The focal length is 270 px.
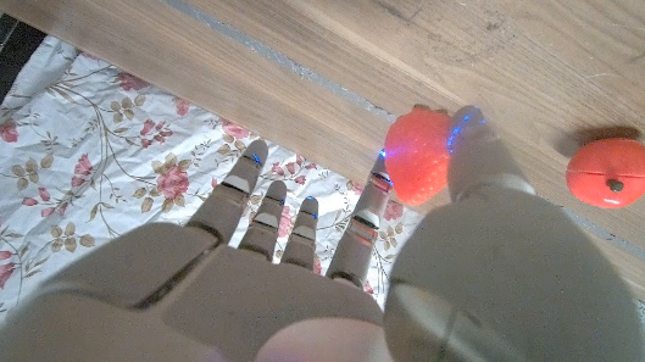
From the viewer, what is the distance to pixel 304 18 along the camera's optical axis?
0.265m

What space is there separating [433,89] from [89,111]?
0.584 m

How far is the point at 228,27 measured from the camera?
31.1 centimetres

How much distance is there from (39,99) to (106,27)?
0.719 feet

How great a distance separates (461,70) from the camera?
0.816 ft

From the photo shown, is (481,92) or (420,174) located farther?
(481,92)

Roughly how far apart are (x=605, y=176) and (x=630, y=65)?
0.283 feet

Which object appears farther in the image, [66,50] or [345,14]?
[66,50]

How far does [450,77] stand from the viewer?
260 mm

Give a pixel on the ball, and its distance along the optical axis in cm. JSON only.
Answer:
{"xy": [610, 171], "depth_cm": 23.4}

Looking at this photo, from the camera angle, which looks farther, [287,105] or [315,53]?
[287,105]

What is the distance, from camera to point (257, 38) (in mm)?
310

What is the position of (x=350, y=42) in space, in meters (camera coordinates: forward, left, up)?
(0.268, -0.027, 0.121)

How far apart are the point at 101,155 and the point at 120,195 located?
0.076 metres

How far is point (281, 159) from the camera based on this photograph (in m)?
0.573

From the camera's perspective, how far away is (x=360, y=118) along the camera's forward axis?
375 millimetres

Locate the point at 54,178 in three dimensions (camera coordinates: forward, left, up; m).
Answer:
(0.475, 0.462, 0.002)

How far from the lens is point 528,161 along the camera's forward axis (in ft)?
1.067
